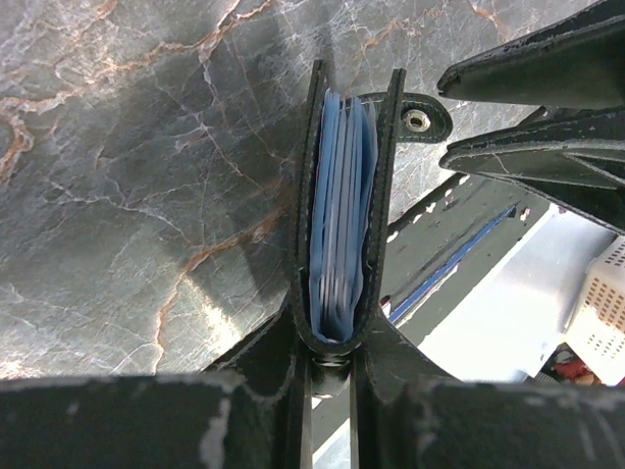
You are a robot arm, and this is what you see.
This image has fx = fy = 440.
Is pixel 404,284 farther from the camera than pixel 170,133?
Yes.
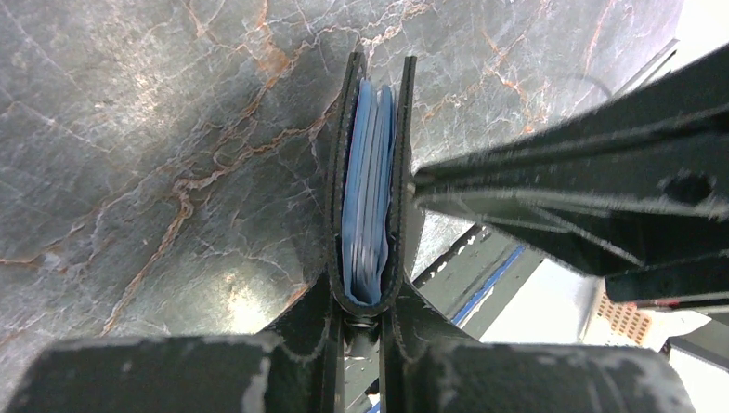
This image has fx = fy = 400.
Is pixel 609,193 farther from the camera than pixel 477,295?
No.
